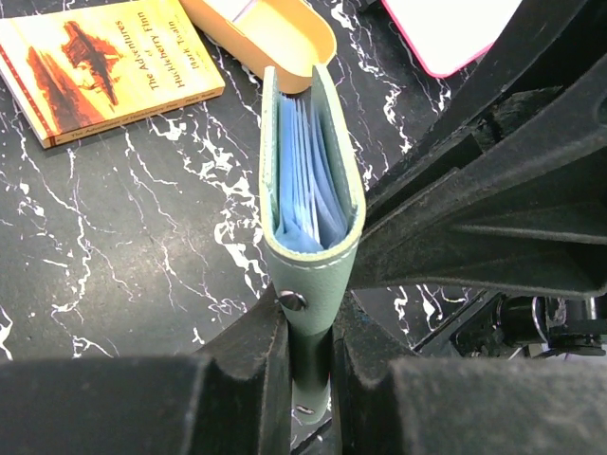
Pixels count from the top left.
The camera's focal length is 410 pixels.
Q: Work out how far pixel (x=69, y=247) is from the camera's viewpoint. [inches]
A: 13.3 in
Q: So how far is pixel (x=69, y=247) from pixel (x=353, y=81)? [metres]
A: 0.381 m
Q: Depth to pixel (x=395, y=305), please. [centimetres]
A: 46.1 cm
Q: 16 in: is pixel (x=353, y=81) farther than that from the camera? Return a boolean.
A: True
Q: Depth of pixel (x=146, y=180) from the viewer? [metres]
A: 0.380 m
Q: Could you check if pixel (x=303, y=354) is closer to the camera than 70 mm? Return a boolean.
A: False
